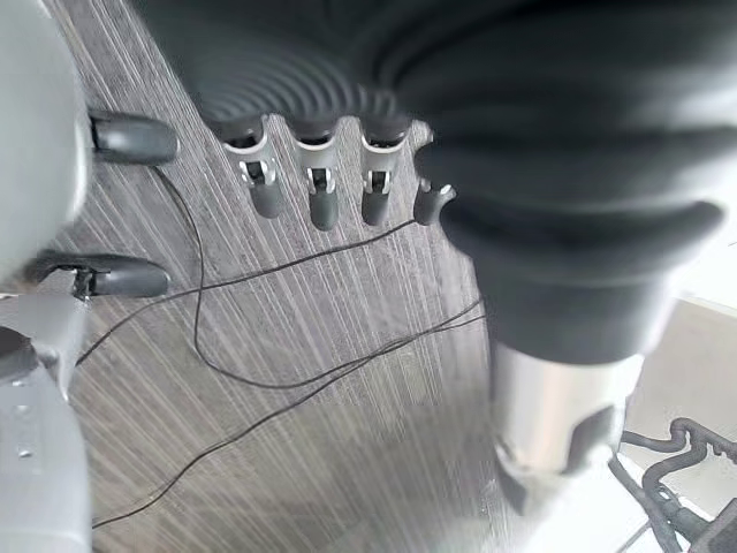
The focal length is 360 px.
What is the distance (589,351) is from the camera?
6.4cm

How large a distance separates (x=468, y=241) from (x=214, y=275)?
0.679 m

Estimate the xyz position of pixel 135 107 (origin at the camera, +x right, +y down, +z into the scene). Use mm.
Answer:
(-354, -276, 531)

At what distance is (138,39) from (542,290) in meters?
0.671

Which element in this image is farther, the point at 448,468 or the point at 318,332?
the point at 448,468

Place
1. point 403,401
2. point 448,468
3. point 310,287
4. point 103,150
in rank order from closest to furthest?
1. point 103,150
2. point 310,287
3. point 403,401
4. point 448,468

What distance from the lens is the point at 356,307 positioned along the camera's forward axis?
0.842 metres

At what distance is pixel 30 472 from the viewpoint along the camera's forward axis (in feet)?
0.657

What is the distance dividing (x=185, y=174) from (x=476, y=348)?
897 mm

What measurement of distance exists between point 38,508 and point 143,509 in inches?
30.12

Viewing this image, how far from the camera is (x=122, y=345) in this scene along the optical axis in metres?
0.643

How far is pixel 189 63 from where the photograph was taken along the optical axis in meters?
0.073

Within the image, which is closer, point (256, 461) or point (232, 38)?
point (232, 38)

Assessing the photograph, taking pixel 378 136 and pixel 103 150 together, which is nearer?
pixel 378 136

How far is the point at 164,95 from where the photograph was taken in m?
0.537

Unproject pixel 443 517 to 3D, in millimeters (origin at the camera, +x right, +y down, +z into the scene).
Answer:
(274, 886, 1412)

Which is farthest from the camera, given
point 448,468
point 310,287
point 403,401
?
point 448,468

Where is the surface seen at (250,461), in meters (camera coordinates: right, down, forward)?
(-0.301, 0.405, 0.866)

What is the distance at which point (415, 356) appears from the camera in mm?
997

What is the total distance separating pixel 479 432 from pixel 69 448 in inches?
50.99

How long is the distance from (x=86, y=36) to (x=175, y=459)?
30.12 inches

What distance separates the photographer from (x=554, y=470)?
0.081 metres

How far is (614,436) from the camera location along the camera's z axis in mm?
78
